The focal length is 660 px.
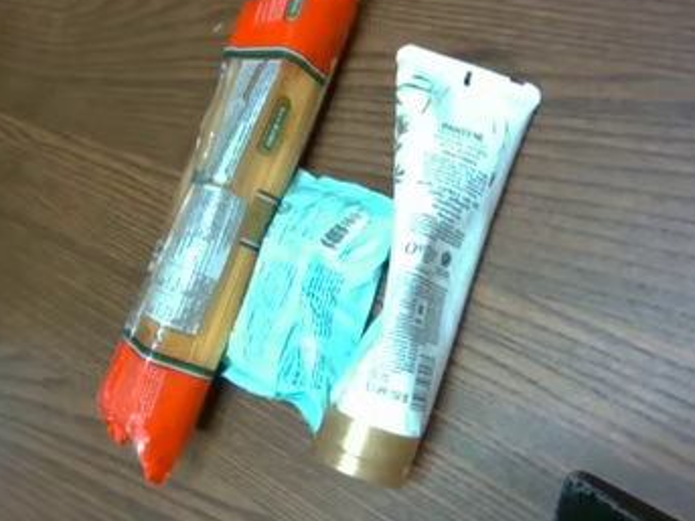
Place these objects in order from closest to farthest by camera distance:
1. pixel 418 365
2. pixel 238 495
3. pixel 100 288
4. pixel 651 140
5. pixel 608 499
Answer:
pixel 608 499 < pixel 418 365 < pixel 651 140 < pixel 238 495 < pixel 100 288

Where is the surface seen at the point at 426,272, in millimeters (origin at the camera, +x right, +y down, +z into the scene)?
(36, 6, 319)

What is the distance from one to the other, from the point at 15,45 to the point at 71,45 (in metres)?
0.07

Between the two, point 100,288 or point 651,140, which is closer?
point 651,140

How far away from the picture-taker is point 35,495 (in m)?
0.42

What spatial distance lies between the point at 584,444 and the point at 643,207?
0.11 m

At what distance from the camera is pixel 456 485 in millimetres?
332

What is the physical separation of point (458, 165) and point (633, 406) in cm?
13.2

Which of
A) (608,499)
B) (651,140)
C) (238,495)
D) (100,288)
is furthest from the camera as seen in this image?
(100,288)

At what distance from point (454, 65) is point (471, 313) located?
0.402ft

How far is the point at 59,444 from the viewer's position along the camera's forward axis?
16.53 inches

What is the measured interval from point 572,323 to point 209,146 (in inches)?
8.18

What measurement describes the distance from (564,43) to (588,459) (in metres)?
0.21

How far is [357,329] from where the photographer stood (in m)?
0.34

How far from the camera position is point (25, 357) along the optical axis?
1.468ft

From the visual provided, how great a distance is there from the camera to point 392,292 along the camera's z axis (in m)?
0.31

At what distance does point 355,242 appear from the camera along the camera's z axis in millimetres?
347

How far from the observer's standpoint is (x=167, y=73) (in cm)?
45.6

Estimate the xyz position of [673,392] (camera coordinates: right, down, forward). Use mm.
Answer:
(139, 57, 312)

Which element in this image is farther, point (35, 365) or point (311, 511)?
point (35, 365)

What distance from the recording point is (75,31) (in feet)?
1.65

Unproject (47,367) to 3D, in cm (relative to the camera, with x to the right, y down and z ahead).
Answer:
(-21.2, 7.7, 43.8)

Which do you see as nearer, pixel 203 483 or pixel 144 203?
pixel 203 483
